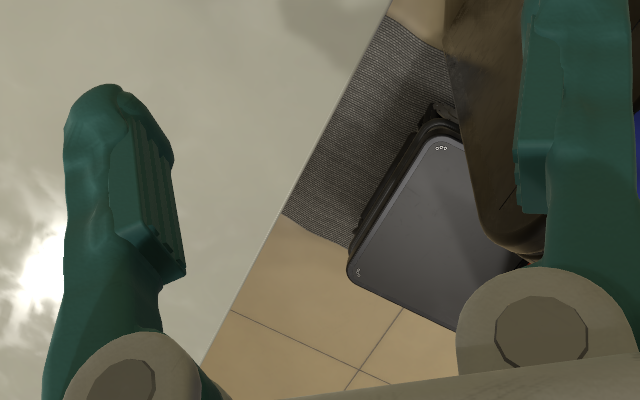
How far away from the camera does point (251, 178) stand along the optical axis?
0.324 m

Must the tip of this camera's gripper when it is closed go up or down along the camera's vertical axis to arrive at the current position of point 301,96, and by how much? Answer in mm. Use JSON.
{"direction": "up", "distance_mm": 26}

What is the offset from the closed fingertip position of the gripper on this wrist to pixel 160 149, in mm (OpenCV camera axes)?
(-34, 15, 4)

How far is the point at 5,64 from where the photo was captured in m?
0.312

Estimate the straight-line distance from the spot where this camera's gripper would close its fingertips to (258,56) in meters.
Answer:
0.181

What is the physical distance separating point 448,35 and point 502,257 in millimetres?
474

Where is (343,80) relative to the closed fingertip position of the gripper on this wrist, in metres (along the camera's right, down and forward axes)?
(0.010, -0.032, 0.173)

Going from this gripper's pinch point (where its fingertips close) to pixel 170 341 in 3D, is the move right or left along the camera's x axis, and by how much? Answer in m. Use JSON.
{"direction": "left", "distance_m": 0.021}

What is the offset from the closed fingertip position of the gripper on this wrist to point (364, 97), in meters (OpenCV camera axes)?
(0.101, -0.211, 1.280)

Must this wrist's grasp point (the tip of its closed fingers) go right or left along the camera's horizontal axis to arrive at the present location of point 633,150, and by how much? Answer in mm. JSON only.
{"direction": "right", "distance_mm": 39}

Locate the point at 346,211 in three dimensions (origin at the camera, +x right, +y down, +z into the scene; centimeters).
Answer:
(6.7, 2.9, 154.2)

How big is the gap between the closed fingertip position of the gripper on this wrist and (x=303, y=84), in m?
0.179

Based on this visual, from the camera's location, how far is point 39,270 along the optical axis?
1.221 feet

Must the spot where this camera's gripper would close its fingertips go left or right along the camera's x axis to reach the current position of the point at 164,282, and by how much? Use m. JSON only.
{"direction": "left", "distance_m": 0.029}

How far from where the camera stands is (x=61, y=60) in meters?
0.307

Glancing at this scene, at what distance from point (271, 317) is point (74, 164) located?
166.2 centimetres

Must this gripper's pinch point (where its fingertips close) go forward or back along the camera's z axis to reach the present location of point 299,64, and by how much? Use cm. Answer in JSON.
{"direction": "forward", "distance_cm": 17.2}

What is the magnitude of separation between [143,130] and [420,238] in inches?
46.62

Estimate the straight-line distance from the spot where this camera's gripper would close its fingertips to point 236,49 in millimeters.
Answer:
184

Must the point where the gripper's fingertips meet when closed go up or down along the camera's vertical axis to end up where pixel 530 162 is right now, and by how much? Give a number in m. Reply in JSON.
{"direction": "down", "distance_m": 0.020}
